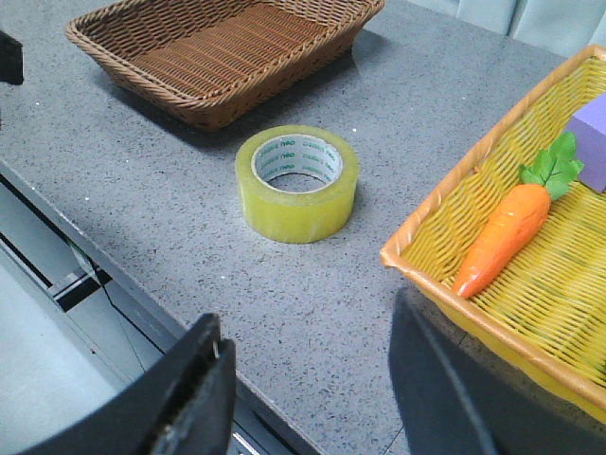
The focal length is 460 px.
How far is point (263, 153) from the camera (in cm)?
44.0
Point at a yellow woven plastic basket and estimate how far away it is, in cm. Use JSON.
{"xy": [540, 317], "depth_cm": 36.2}
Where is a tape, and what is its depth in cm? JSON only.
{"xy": [289, 217], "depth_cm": 39.1}
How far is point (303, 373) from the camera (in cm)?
33.4
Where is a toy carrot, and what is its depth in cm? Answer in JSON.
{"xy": [518, 217], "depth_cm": 38.7}
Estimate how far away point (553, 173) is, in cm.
42.2
